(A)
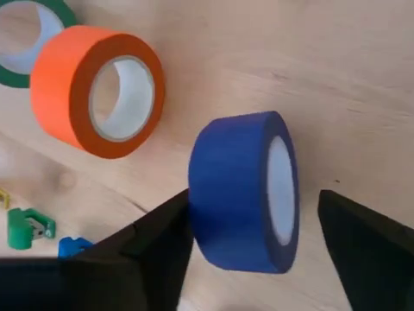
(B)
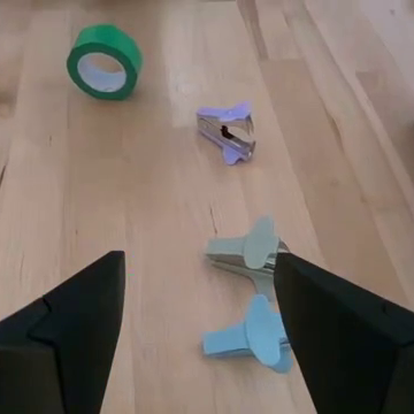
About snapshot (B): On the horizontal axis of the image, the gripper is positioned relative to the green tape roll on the right.
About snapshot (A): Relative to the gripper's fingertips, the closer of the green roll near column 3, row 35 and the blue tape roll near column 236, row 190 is the blue tape roll.
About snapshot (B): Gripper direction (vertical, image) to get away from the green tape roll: down.
